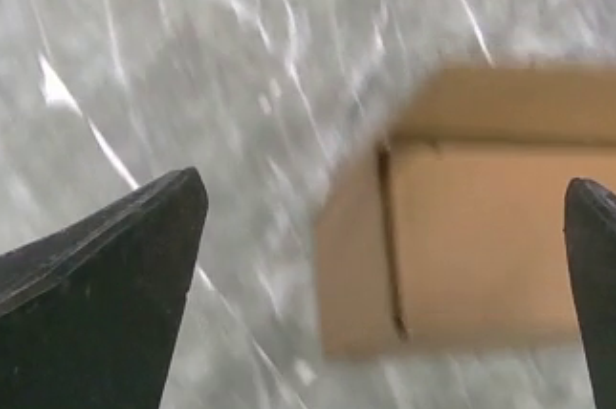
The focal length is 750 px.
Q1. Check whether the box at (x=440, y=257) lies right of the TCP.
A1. yes

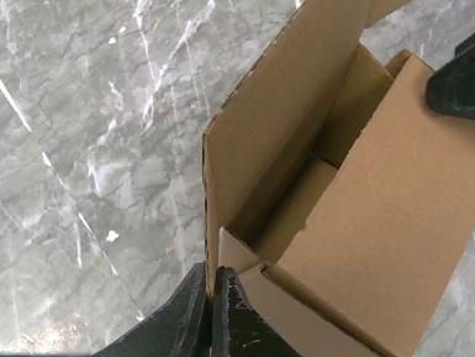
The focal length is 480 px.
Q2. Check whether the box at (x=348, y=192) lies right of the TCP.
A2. yes

